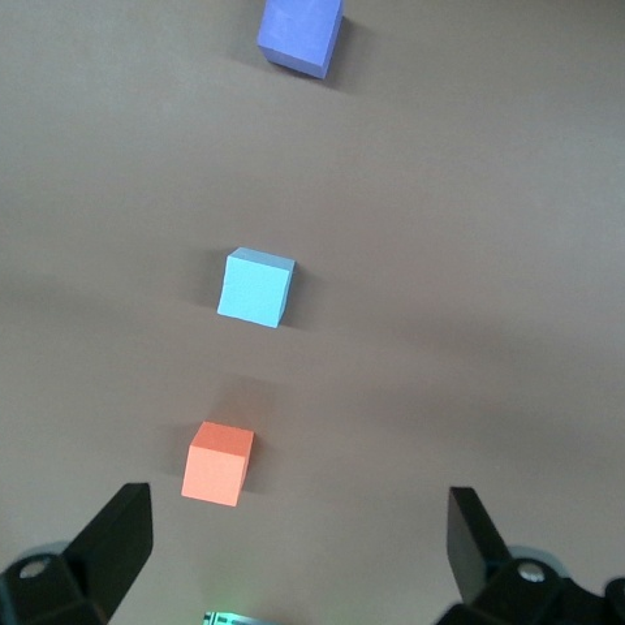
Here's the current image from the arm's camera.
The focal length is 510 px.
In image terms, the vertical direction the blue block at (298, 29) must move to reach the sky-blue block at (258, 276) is down.
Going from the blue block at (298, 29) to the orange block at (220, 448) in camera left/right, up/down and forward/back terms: 9.3 cm left, 38.6 cm down and 12.1 cm forward.
